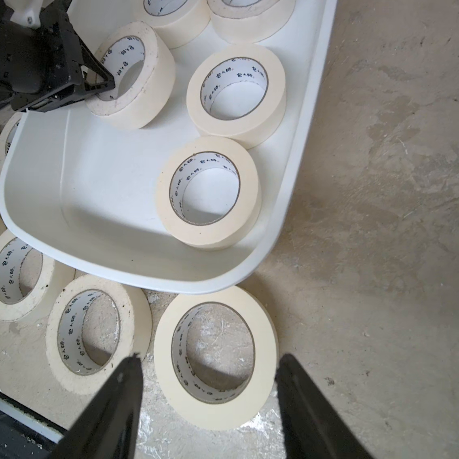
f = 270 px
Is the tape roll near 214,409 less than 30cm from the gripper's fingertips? Yes.
